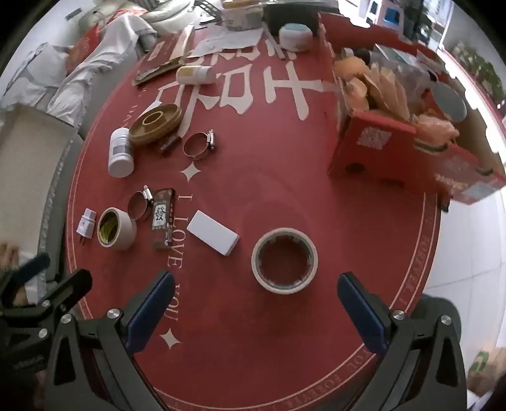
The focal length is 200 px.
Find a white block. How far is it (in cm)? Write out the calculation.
Position in the image: (215, 234)
Endpoints: (206, 243), (219, 222)
Size in pixels = √((219 - 206)² + (243 - 222)²) = 25 px
Real size ≈ 2.3 cm
Depth = focal length × real size / size in pixels = 200 × 2.3 / 25 = 18.4 cm
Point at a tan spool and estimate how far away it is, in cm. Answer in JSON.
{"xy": [157, 123], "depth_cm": 22.1}
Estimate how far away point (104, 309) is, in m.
0.188
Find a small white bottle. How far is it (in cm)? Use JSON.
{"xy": [120, 166], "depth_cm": 20.7}
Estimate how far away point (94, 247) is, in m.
0.214
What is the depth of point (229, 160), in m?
0.214
